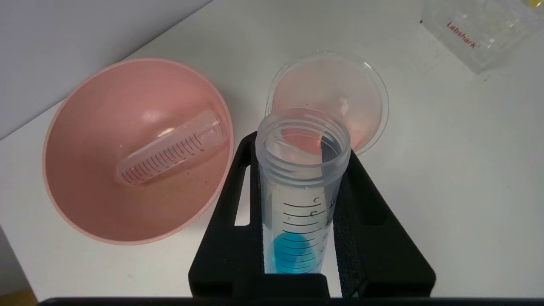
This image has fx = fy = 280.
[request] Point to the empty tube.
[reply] <169, 148>
